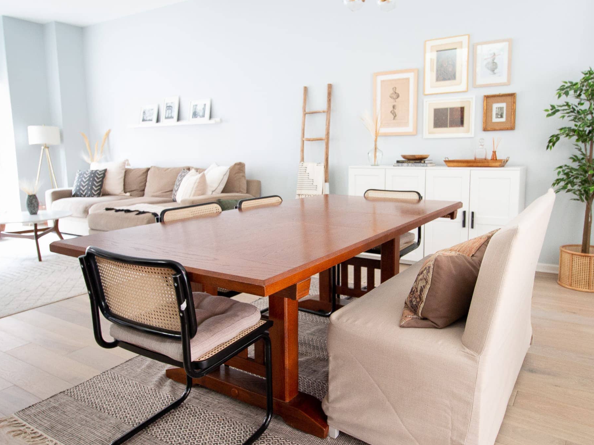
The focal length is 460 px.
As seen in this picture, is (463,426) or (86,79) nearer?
(463,426)

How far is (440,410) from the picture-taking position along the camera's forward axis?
52.5 inches

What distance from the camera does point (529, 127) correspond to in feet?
11.7

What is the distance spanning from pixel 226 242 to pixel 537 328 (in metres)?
1.90

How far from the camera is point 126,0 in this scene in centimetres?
552

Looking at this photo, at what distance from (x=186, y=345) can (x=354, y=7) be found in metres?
2.10

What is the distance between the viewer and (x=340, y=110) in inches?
176

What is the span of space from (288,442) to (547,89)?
3.23m

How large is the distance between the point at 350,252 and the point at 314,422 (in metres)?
0.64

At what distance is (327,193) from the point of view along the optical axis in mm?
4578

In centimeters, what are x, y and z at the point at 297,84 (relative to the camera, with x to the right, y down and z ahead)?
(1, -141, 474)

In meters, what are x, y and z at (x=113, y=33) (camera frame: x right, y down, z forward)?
(-2.50, -2.57, 6.39)

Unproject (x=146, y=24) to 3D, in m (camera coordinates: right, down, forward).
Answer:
(-1.92, -2.54, 6.01)

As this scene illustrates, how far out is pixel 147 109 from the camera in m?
6.14

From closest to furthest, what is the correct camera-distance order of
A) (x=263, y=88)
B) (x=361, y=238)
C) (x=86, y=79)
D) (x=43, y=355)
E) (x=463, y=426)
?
(x=463, y=426), (x=361, y=238), (x=43, y=355), (x=263, y=88), (x=86, y=79)

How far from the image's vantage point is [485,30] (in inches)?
144

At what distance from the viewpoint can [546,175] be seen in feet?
11.6

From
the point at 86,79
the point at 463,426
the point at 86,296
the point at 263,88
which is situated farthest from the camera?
the point at 86,79

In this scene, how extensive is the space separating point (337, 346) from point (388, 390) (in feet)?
0.71

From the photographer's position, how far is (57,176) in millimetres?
6933

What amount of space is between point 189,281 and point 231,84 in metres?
4.36

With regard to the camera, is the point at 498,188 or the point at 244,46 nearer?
the point at 498,188

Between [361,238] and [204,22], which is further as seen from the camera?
[204,22]
